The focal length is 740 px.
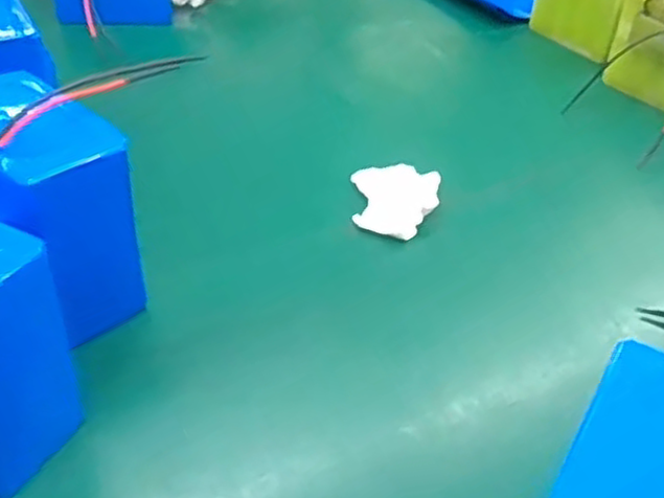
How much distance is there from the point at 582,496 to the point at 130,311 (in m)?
0.36

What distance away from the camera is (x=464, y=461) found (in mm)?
476

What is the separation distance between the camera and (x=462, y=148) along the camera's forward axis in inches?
31.36

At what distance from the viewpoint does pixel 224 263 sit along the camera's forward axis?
63.2 centimetres

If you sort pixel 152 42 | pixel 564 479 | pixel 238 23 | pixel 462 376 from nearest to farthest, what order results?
pixel 564 479, pixel 462 376, pixel 152 42, pixel 238 23

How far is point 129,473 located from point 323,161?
419 mm

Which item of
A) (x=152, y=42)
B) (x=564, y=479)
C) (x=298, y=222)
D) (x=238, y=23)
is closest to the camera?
(x=564, y=479)

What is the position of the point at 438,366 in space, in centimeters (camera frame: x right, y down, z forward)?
(7.9, 8.6, 54.2)

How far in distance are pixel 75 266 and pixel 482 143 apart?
0.47 metres

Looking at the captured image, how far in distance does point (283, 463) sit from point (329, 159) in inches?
15.47

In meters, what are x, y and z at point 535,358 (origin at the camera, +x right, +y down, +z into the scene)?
(0.151, 0.080, 0.539)

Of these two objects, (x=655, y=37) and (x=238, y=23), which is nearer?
(x=655, y=37)

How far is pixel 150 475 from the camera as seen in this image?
18.09 inches

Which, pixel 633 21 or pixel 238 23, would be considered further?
pixel 238 23

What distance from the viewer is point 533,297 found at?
0.60m

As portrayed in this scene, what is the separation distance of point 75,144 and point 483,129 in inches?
19.37

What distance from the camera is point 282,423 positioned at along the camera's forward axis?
0.51 meters

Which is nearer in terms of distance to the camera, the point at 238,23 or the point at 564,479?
the point at 564,479

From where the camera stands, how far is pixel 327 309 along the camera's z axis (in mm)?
582

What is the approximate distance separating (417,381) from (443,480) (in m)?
0.08

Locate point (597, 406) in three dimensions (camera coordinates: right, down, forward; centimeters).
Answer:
(12.1, 7.1, 33.1)

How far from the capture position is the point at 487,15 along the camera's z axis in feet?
3.55

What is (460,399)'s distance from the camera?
1.698 ft
